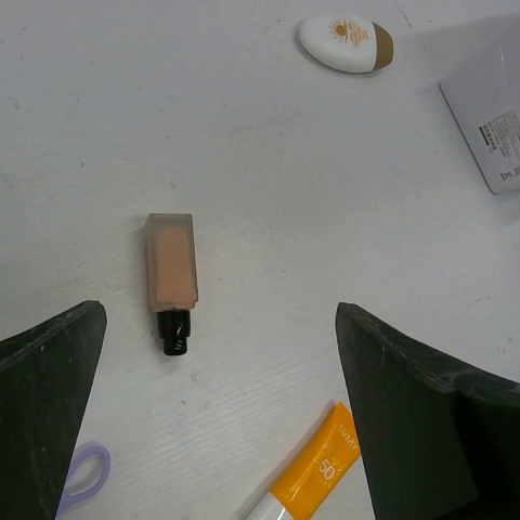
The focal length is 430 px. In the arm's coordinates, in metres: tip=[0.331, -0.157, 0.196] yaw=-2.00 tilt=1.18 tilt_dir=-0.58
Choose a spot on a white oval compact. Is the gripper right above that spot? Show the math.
White oval compact: at (346, 42)
Going straight down, the gripper lands at: (143, 347)
Offset right in the picture ~ 0.168 m
Offset up in the picture ~ 0.291 m
Picture right, in the arm's axes = (cos(yaw), sin(yaw)) = (cos(-2.00), sin(-2.00)) = (-0.416, -0.909)
Picture up, in the arm's axes = (-sin(yaw), cos(yaw)) = (0.909, -0.416)
Move = offset right * picture right + offset up * picture up = 0.168 * (-0.416, -0.909) + 0.291 * (0.909, -0.416) = (0.195, -0.274) m
Goal = tip + move = (0.331, -0.157) + (0.195, -0.274) = (0.526, -0.431) m
Distance to move = sqrt(0.195**2 + (-0.274)**2) = 0.336 m
Lined up (within 0.02 m)? 0.336 >= 0.02, so no
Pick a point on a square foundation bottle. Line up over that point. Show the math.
Square foundation bottle: at (170, 255)
Going straight down, the gripper lands at: (143, 347)
Offset right in the picture ~ 0.010 m
Offset up in the picture ~ 0.063 m
Picture right, in the arm's axes = (cos(yaw), sin(yaw)) = (cos(-2.00), sin(-2.00)) = (-0.416, -0.909)
Picture up, in the arm's axes = (-sin(yaw), cos(yaw)) = (0.909, -0.416)
Move = offset right * picture right + offset up * picture up = 0.010 * (-0.416, -0.909) + 0.063 * (0.909, -0.416) = (0.053, -0.035) m
Goal = tip + move = (0.331, -0.157) + (0.053, -0.035) = (0.384, -0.192) m
Distance to move = sqrt(0.053**2 + (-0.035)**2) = 0.064 m
Already lined up (within 0.02 m)? 0.064 >= 0.02, so no
